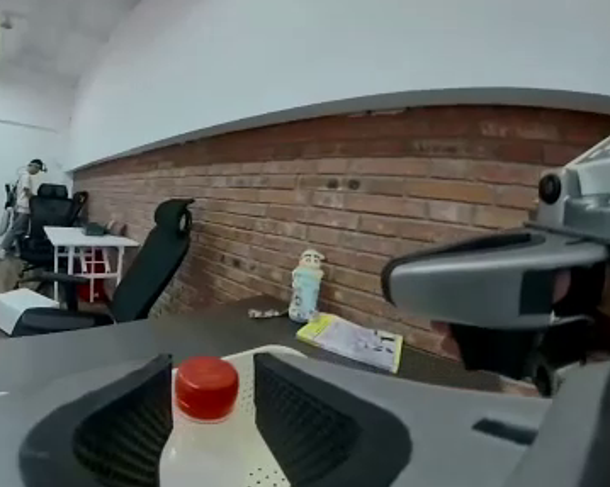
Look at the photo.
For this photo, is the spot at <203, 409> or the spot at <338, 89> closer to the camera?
spot at <203, 409>
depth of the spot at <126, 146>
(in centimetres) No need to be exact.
146
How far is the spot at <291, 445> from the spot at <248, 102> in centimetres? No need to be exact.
103
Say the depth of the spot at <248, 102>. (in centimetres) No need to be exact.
89
